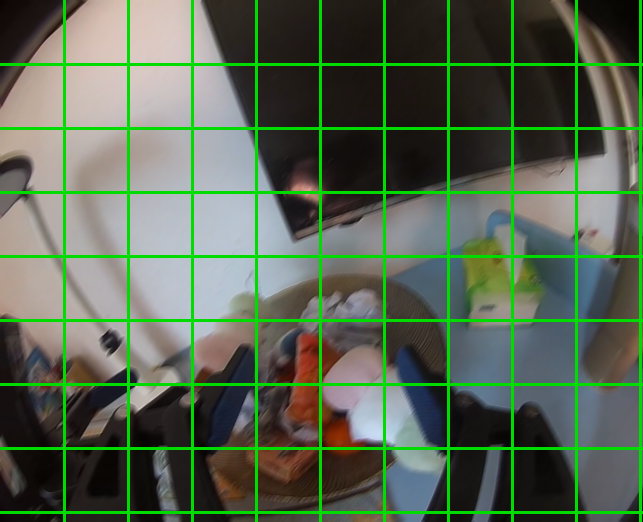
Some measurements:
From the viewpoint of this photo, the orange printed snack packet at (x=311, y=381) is 196 mm away.
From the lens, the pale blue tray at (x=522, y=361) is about 200 mm away.
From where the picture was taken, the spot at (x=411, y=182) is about 240 mm away.
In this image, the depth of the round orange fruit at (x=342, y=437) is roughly 176 mm.
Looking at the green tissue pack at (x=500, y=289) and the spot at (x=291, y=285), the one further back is the spot at (x=291, y=285).
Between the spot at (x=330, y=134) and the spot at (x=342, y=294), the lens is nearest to the spot at (x=330, y=134).
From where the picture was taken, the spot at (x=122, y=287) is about 318 mm away.
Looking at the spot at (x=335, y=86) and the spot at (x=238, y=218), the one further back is the spot at (x=238, y=218).
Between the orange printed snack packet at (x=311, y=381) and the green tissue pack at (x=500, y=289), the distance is 224 mm.
